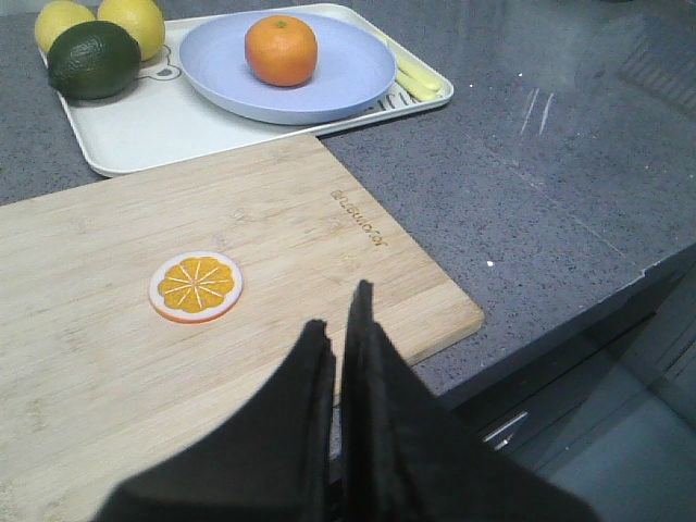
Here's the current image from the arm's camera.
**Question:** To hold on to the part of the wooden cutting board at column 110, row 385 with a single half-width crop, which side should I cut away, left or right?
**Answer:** right

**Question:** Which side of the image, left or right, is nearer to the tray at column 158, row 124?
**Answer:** left

